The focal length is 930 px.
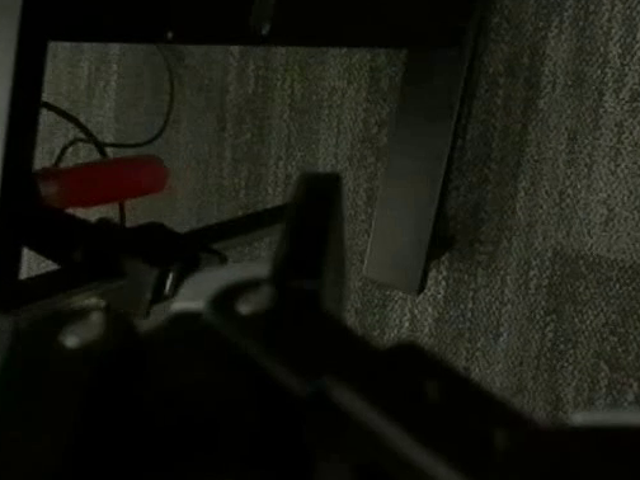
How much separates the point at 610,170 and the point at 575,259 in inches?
4.04

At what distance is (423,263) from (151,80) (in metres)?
0.43

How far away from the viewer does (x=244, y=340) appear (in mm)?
109

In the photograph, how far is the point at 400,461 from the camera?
85mm

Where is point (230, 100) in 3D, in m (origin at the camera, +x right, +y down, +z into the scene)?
(-0.106, -0.168, 1.131)

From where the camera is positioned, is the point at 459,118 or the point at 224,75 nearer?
the point at 459,118

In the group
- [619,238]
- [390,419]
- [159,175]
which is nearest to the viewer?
[390,419]

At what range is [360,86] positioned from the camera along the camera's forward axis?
1.04 metres

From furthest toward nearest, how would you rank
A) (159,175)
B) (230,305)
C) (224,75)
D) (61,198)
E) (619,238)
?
(224,75) > (619,238) > (159,175) > (61,198) > (230,305)

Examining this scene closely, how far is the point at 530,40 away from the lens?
3.108 feet

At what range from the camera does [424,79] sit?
3.122 feet

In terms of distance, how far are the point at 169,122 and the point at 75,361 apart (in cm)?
109.4

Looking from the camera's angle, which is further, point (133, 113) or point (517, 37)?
point (133, 113)

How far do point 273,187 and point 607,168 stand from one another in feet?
1.30

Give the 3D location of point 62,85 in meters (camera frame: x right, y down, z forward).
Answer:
(-0.328, -0.201, 1.238)

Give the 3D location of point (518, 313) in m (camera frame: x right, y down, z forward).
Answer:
(0.218, 0.080, 1.011)

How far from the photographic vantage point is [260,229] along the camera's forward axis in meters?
0.46

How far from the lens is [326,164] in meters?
1.08

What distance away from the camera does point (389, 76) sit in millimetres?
1024

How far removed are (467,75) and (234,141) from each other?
321 millimetres

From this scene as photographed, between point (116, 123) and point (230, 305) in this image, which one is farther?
point (116, 123)

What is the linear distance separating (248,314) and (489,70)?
0.90 meters

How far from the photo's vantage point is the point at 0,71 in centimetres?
31.7
